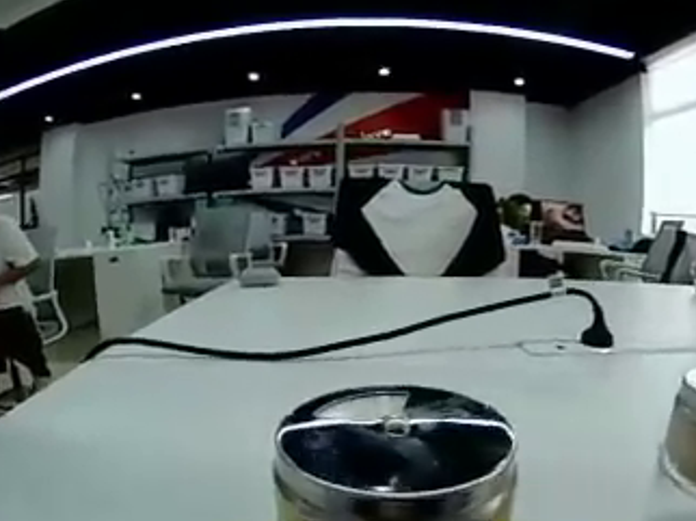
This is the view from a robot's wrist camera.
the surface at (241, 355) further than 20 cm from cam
Yes.
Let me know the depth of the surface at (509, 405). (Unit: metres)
0.286
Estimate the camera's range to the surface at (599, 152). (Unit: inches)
172.8
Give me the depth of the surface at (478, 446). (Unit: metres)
0.077
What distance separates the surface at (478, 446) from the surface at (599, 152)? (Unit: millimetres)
5251
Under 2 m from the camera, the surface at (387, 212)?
Yes.
